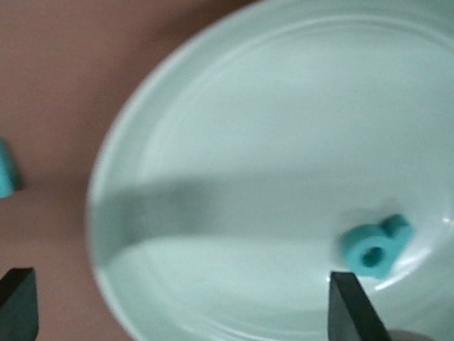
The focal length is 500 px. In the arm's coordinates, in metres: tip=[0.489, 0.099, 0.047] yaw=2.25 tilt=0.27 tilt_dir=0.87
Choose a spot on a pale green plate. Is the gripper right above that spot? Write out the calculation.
Pale green plate: at (230, 126)
Where the gripper would land: (187, 204)
Error right in the image ≈ 0.017 m
Error up in the image ≈ 0.035 m
Image right, in the arm's axes = (cos(yaw), sin(yaw)) = (cos(2.25), sin(2.25)) = (-0.628, 0.778)
Image up, in the arm's axes = (-sin(yaw), cos(yaw)) = (-0.778, -0.628)
Move = error right * image right + error up * image up = 0.017 * (-0.628, 0.778) + 0.035 * (-0.778, -0.628) = (-0.038, -0.009) m
Target = tip + move = (0.489, 0.099) + (-0.038, -0.009) = (0.451, 0.090) m
Distance to move = sqrt((-0.038)^2 + (-0.009)^2) = 0.039 m
Lined up (within 0.02 m)? 0.039 >= 0.02, so no
